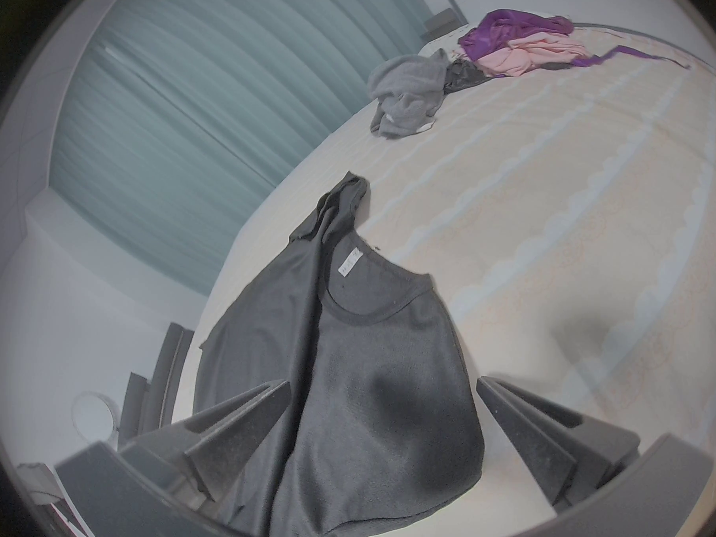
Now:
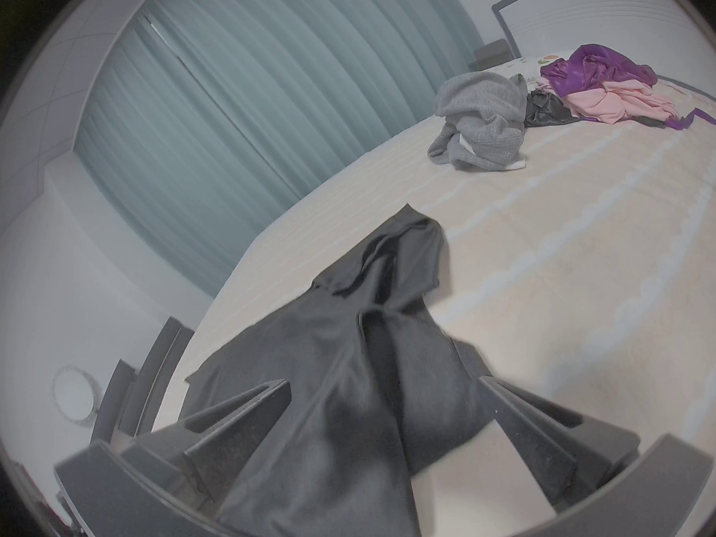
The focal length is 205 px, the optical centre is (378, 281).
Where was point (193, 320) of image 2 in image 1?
[193, 320]
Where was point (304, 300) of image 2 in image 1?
[285, 251]
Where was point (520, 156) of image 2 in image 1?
[429, 120]
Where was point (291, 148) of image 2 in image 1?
[260, 141]
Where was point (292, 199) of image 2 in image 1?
[267, 188]
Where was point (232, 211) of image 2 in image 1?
[214, 210]
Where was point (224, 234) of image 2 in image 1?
[209, 233]
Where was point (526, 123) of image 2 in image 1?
[446, 90]
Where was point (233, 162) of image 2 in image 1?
[208, 163]
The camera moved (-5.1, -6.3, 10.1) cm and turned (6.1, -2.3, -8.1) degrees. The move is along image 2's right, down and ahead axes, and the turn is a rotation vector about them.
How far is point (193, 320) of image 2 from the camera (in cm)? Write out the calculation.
Same point in image 1: (193, 320)
Lens distortion: too large to triangulate
Depth by eye ≈ 167.3 cm
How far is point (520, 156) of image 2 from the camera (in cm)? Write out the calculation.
Same point in image 1: (429, 120)
Lens distortion: too large to triangulate
Depth by eye ≈ 20.1 cm
